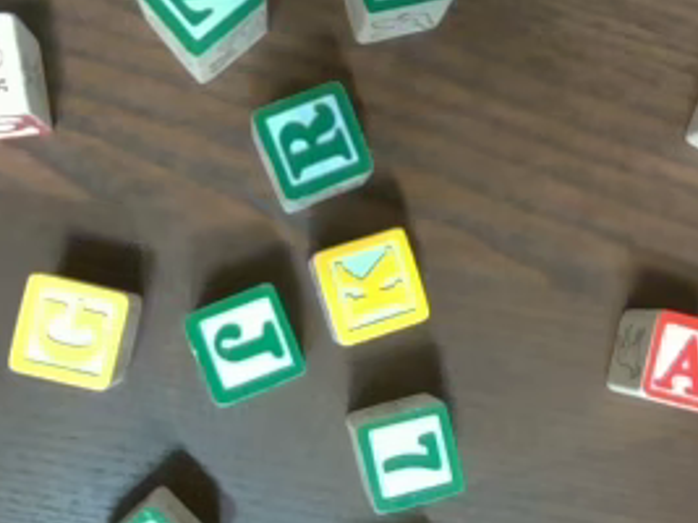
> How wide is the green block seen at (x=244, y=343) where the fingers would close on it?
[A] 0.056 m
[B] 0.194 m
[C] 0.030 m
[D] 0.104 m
C
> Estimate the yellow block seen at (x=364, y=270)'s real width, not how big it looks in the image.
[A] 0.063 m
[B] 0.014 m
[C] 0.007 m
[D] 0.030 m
D
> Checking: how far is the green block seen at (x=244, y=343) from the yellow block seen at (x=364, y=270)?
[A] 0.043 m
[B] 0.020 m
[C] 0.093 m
A
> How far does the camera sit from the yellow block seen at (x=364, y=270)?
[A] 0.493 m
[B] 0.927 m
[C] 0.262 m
C
